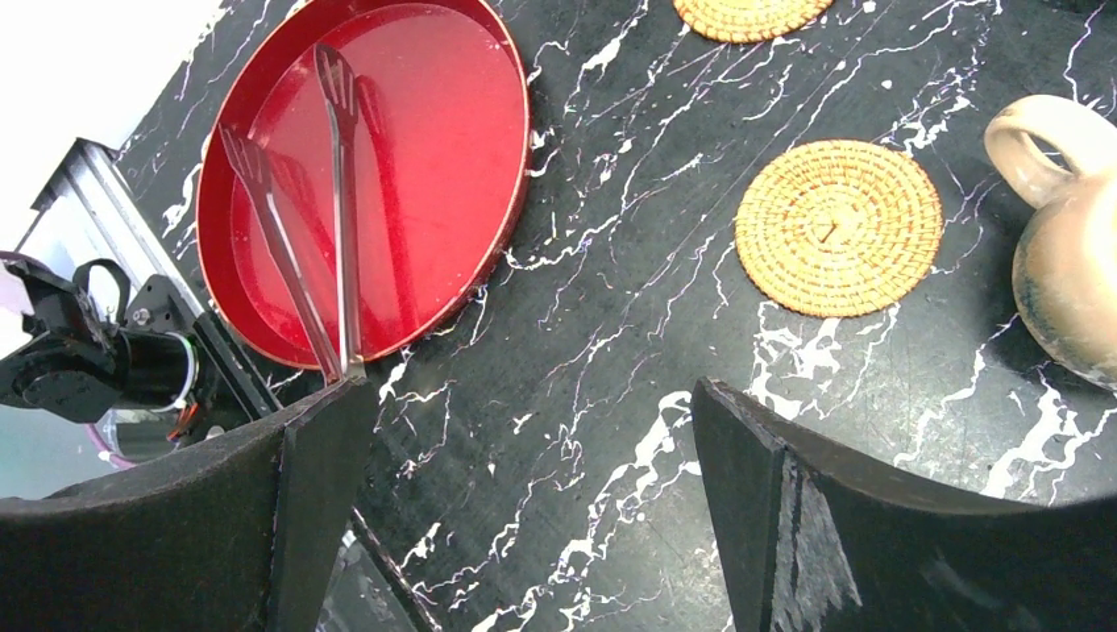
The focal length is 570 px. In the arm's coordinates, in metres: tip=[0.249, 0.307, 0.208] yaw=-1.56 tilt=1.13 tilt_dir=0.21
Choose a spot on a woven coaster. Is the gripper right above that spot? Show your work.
Woven coaster: pixel (839, 213)
Where the gripper would land: (677, 419)
Offset right in the picture ≈ 0.094 m
Offset up in the picture ≈ 0.104 m
Picture right, in the arm's axes = (cos(yaw), sin(yaw)) = (cos(-1.56), sin(-1.56)) = (0.011, -1.000)
Picture up, in the arm's axes = (-sin(yaw), cos(yaw)) = (1.000, 0.011)
Move = offset right × picture right + offset up × picture up = 0.094 × (0.011, -1.000) + 0.104 × (1.000, 0.011) = (0.105, -0.093) m
Target = tip + move = (0.249, 0.307) + (0.105, -0.093) = (0.354, 0.214) m
Length of the move = √(0.105² + (-0.093)²) = 0.140 m
Lined up (within 0.02 m)? 0.140 ≥ 0.02, so no
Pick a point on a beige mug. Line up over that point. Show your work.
Beige mug: pixel (1064, 262)
Where the gripper would land: (677, 419)
Offset right in the picture ≈ 0.160 m
Offset up in the picture ≈ 0.048 m
Picture right, in the arm's axes = (cos(yaw), sin(yaw)) = (cos(-1.56), sin(-1.56)) = (0.011, -1.000)
Picture up, in the arm's axes = (-sin(yaw), cos(yaw)) = (1.000, 0.011)
Move = offset right × picture right + offset up × picture up = 0.160 × (0.011, -1.000) + 0.048 × (1.000, 0.011) = (0.050, -0.159) m
Target = tip + move = (0.249, 0.307) + (0.050, -0.159) = (0.299, 0.148) m
Length of the move = √(0.050² + (-0.159)²) = 0.167 m
Lined up before the move (within 0.02 m)? 0.167 ≥ 0.02, so no
